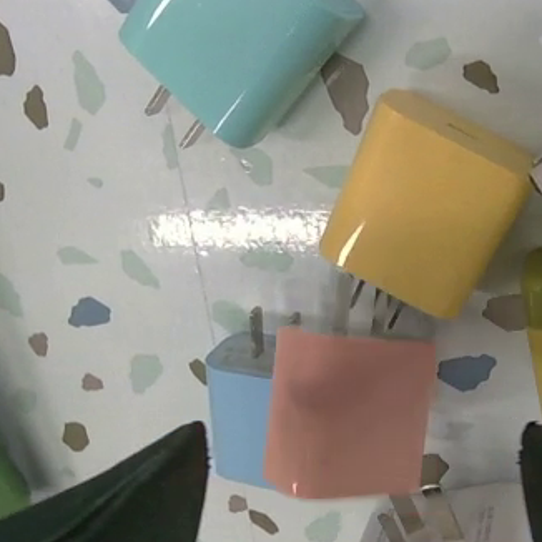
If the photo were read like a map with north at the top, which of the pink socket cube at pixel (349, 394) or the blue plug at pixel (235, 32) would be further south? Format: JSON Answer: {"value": "the pink socket cube"}
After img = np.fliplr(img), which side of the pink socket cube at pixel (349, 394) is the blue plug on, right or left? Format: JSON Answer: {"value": "right"}
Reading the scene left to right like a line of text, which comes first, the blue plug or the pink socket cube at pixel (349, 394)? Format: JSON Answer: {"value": "the blue plug"}
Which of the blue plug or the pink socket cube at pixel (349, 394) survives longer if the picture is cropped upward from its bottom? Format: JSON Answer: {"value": "the blue plug"}
